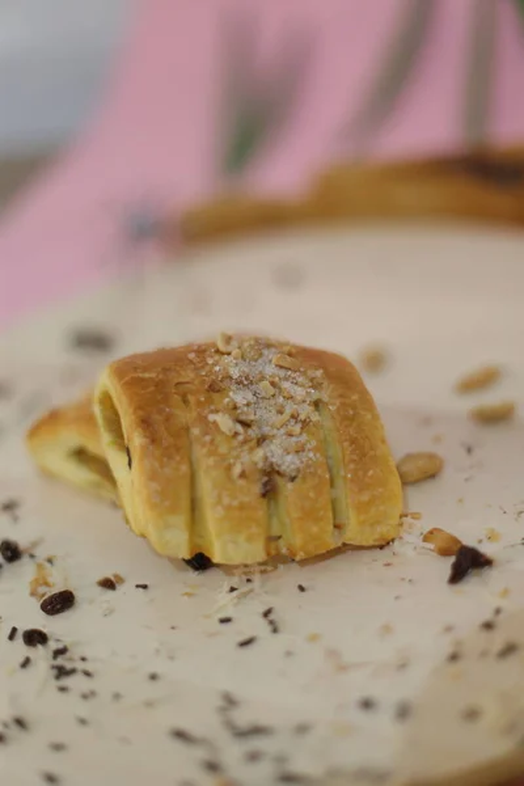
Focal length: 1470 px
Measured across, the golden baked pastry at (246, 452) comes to 0.05 m.
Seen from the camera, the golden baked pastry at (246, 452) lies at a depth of 0.33 m.
